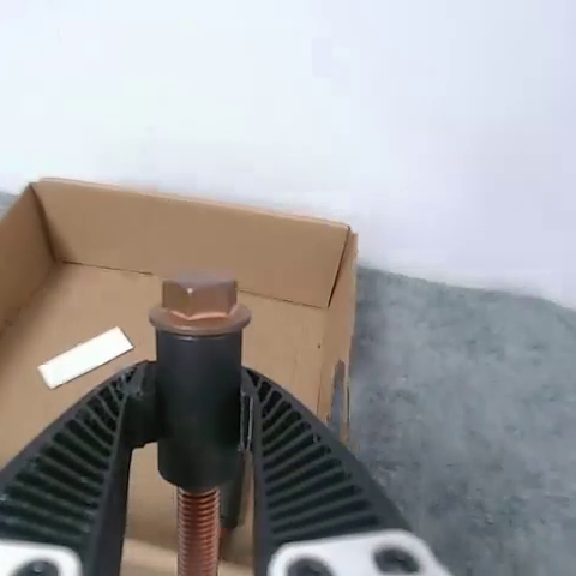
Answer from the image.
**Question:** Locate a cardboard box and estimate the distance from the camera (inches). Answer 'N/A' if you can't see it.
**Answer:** column 193, row 234, 12.4 in

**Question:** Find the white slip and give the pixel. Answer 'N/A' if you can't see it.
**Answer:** column 85, row 355

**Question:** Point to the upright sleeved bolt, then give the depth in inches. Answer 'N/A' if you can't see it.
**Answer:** column 198, row 348, 4.3 in

